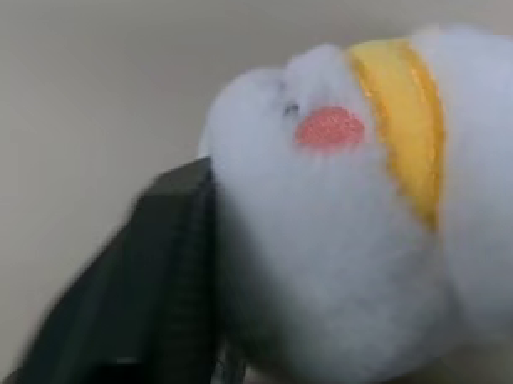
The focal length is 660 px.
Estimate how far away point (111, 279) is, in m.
0.068
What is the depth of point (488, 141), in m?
0.079
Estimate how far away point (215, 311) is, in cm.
8.2
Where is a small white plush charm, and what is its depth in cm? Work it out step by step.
Pixel: (411, 183)
Endpoints: (386, 40), (437, 357)
Size in pixels = sqrt((437 - 386)**2 + (357 - 40)**2) = 321 px
Actual size ~ 4.1 cm
Depth = focal length * actual size / size in pixels = 660 * 4.1 / 321 = 8.4 cm
